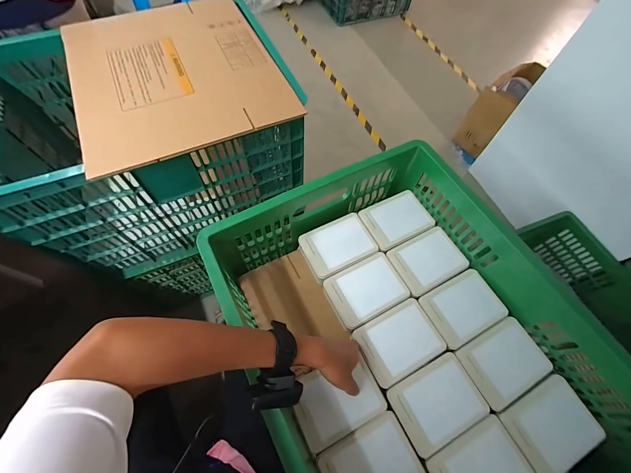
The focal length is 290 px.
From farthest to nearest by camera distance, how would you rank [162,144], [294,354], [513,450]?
[162,144] > [513,450] > [294,354]

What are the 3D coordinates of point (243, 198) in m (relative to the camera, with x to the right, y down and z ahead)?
(-0.196, -0.103, 0.785)

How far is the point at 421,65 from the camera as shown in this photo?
187.0 centimetres

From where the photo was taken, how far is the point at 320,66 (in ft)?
5.736

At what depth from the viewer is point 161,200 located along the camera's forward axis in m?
0.645

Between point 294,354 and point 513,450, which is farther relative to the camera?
point 513,450

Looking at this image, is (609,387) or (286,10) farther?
(286,10)

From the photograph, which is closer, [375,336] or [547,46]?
[375,336]

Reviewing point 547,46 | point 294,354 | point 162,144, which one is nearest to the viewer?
point 294,354

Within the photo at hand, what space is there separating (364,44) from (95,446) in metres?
2.244

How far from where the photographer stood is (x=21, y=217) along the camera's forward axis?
52.7cm

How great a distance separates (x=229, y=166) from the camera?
660 millimetres

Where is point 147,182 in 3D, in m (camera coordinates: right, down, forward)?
(-0.344, -0.111, 0.586)

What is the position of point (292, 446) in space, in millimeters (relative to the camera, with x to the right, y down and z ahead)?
(-28, 253, 344)

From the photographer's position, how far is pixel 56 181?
1.662 feet

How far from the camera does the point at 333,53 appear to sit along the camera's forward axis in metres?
1.894

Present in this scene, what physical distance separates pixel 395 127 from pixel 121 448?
1921mm

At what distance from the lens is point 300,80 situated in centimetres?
164.8

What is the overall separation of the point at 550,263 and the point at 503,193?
31.0 cm

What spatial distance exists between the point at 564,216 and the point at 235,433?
114.9 cm

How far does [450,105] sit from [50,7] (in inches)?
73.93

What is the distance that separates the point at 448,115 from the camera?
182.4 centimetres

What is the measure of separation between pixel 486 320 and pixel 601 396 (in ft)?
0.627
